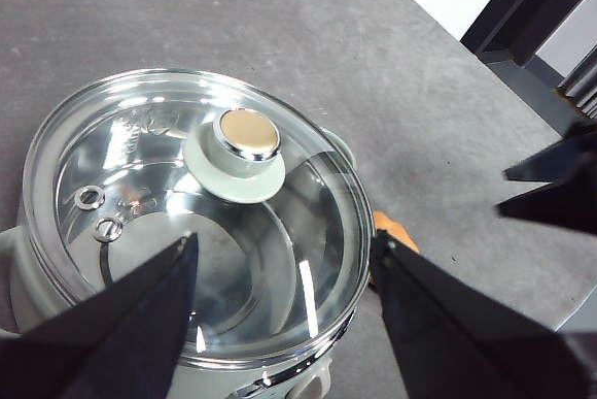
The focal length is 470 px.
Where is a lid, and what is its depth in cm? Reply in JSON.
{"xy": [274, 226], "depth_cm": 43.2}
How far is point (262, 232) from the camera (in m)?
0.424
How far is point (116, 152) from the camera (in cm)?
34.3
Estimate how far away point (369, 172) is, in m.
0.625
